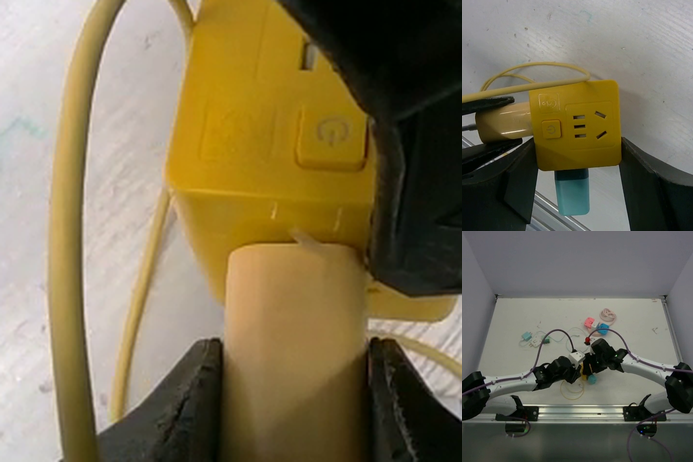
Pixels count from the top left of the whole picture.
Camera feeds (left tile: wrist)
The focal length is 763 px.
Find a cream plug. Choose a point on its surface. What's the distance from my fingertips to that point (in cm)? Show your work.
Where the fingertips would meet: pixel (303, 352), depth ≈ 14.8 cm
Cream plug: pixel (295, 367), depth ≈ 12.7 cm
Forward = object depth - fingertip depth = 12.7 - 14.8 = -2.1 cm
Right of the fingertips ≈ 0.0 cm
Down from the fingertips ≈ -0.1 cm
Straight-line distance = √(forward² + right² + down²) = √((-2.1)² + 0.0² + (-0.1)²) = 2.1 cm
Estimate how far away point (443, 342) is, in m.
0.220
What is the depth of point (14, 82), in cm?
20.7
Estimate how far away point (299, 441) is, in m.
0.122
